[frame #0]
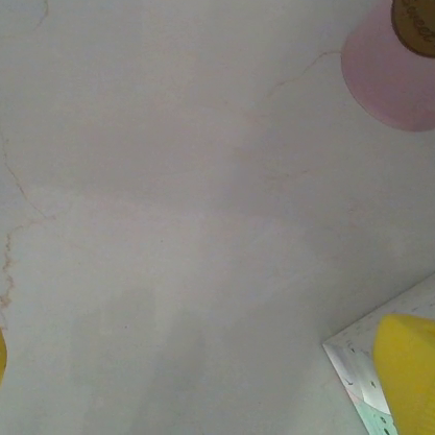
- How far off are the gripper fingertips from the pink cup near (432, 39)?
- 0.239 m
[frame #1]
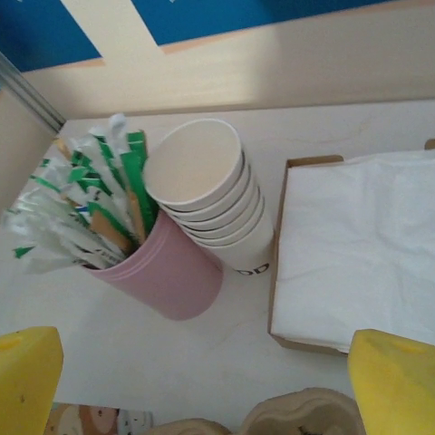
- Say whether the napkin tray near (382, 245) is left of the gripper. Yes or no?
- no
